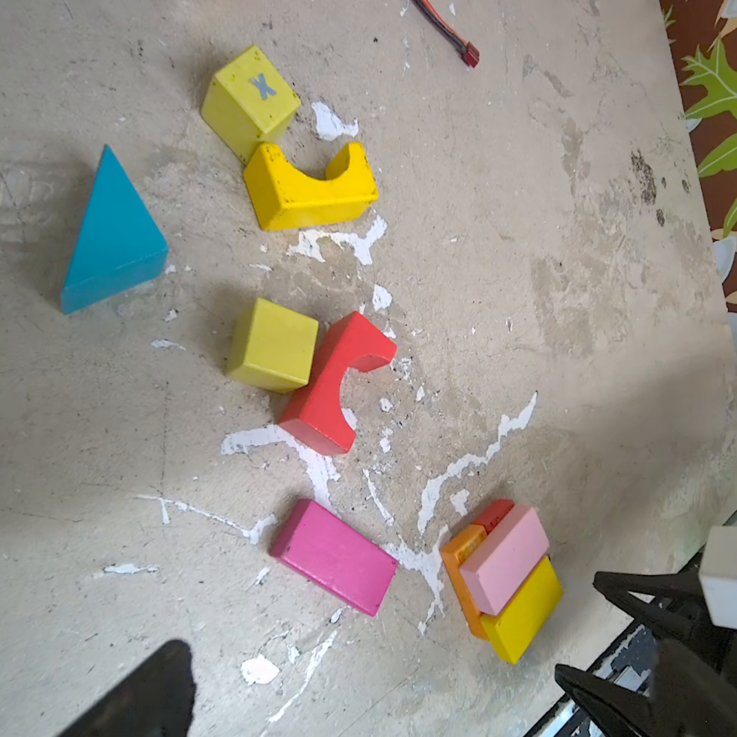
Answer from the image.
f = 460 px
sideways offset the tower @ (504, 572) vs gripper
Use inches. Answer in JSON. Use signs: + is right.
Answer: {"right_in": 2.0}
